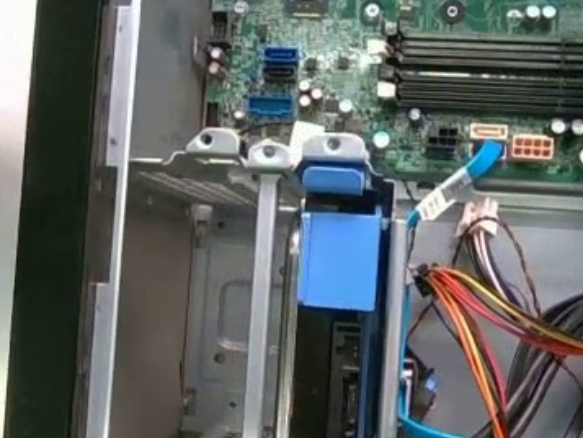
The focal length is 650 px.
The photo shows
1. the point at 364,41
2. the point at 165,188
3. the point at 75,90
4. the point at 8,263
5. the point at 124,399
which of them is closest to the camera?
the point at 75,90

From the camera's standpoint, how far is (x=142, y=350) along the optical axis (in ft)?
0.857

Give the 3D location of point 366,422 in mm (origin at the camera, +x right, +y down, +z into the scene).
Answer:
(21, 58, 182)

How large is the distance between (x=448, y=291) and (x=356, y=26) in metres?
0.141

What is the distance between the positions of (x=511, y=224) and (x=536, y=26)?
0.096 meters

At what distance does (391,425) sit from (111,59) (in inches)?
5.07

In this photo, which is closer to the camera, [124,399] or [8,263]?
[124,399]

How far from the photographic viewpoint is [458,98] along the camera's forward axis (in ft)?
1.015

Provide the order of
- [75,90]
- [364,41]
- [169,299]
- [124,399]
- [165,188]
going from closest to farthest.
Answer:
[75,90], [124,399], [165,188], [169,299], [364,41]

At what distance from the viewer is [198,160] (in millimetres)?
196

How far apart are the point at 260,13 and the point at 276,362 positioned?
0.671 feet

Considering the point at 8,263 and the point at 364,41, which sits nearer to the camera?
the point at 364,41

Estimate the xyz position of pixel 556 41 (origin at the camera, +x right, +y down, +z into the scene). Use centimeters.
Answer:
(12.5, -8.3, 30.6)

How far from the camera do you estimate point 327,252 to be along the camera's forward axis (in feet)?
0.585

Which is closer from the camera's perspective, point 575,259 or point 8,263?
point 575,259

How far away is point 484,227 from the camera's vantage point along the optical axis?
0.302 meters

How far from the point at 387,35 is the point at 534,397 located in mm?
174

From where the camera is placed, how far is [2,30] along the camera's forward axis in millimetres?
367

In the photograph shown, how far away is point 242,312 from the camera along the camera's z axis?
33.6 centimetres

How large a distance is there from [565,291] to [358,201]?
0.179m

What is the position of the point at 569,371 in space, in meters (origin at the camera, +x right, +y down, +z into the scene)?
(0.135, 0.074, 0.308)

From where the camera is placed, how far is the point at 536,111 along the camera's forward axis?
303 mm

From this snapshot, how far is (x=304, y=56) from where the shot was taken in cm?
32.6
